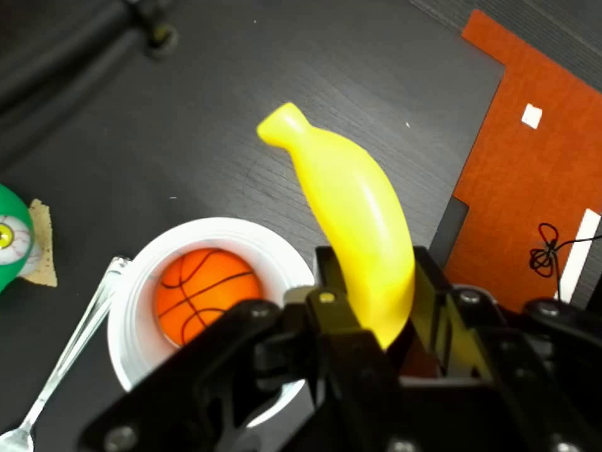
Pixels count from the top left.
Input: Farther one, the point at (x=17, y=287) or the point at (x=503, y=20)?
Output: point at (x=503, y=20)
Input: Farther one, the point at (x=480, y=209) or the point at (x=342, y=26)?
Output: point at (x=480, y=209)
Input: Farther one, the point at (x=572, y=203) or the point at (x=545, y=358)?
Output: point at (x=572, y=203)
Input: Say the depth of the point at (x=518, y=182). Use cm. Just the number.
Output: 132
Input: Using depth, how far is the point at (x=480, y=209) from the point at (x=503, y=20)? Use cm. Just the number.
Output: 55
